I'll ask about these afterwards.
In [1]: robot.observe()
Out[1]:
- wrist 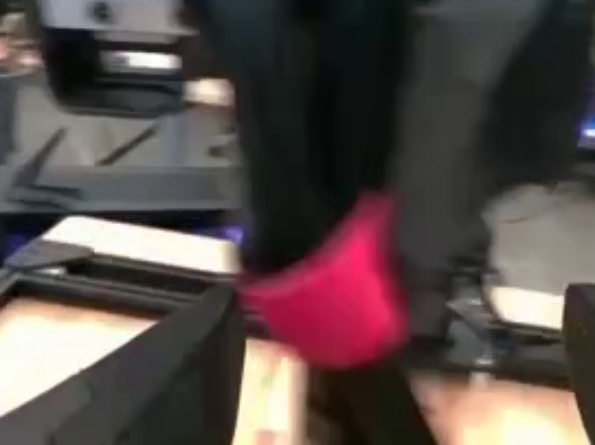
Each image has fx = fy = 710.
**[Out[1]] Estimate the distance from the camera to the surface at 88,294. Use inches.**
25.6

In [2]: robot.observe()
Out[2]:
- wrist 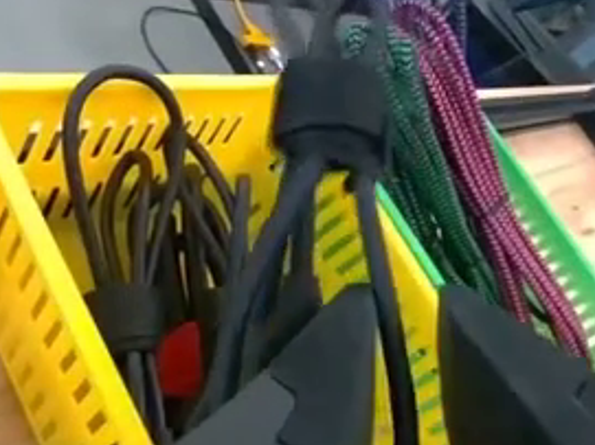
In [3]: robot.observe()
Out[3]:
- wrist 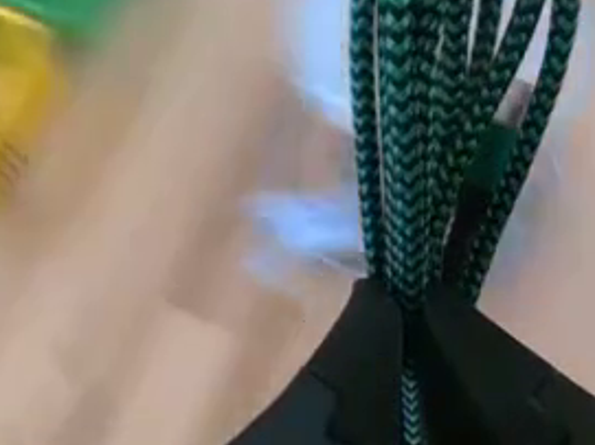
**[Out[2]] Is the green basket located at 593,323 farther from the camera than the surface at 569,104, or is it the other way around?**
surface at 569,104

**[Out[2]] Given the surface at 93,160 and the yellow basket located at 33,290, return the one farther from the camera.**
surface at 93,160

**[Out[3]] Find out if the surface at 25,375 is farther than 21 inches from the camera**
no

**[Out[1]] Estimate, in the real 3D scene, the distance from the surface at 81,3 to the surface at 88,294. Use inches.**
20.3

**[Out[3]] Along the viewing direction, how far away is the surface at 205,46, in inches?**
16.5

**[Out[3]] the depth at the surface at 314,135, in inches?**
15.2

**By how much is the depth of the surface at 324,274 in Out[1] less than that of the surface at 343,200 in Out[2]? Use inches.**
5.4

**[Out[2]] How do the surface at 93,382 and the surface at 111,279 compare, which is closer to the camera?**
surface at 93,382

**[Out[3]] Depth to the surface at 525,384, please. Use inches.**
2.8

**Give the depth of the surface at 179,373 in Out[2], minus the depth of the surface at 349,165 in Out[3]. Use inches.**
-7.6

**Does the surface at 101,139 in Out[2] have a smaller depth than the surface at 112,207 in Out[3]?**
yes

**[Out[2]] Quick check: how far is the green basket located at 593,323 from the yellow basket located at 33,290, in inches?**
9.1

